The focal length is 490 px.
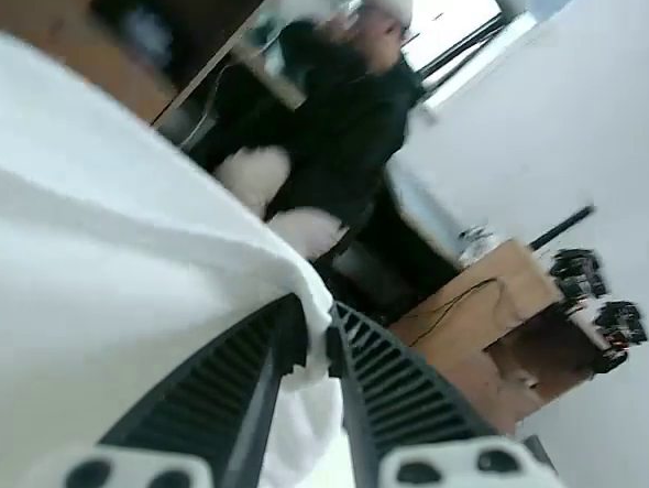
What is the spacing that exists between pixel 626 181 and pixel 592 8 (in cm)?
87.4

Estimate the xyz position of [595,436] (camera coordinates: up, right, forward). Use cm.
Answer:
(-90.6, 127.6, 230.7)

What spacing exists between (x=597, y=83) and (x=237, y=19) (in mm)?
1937

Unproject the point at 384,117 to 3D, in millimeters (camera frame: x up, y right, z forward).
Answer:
(341, 162, 1332)

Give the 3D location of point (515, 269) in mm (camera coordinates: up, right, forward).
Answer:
(-78, 591, 1521)

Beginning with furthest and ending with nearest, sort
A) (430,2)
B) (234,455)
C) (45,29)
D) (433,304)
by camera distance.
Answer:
(430,2)
(433,304)
(45,29)
(234,455)

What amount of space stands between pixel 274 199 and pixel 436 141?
1.435 metres

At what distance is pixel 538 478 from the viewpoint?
7.1 centimetres

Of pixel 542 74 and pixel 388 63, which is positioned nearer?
pixel 388 63

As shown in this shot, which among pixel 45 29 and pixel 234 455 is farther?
pixel 45 29

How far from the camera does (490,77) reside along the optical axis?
7.948ft

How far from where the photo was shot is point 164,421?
8.8 cm

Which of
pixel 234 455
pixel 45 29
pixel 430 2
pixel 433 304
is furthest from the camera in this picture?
pixel 430 2

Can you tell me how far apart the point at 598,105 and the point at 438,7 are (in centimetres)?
93.8

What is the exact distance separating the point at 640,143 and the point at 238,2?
2.193m

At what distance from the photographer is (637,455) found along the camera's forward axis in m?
2.187

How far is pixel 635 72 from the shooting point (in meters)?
2.364

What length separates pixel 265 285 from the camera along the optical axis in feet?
0.468

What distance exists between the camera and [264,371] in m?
0.103

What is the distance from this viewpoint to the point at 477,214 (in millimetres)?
2639

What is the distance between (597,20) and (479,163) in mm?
833

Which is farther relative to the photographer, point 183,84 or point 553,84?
point 553,84

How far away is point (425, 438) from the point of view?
0.278 feet
